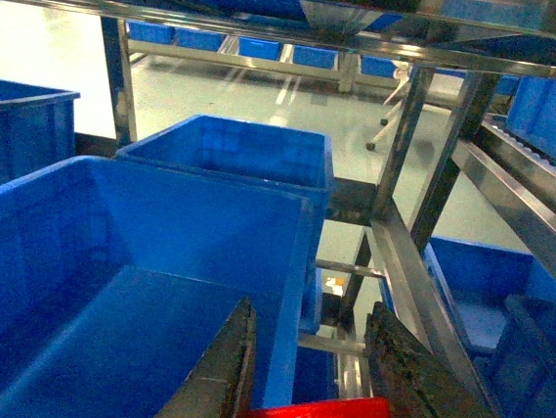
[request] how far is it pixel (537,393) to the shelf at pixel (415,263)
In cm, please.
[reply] around 25.9 centimetres
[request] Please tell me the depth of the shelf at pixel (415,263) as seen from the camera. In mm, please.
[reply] around 708 millimetres
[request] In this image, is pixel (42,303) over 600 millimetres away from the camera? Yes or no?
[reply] no
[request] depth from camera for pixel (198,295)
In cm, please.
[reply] around 54.8 centimetres
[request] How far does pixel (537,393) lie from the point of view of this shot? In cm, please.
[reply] around 56.4 centimetres
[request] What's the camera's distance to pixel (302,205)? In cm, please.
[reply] around 49.7 centimetres
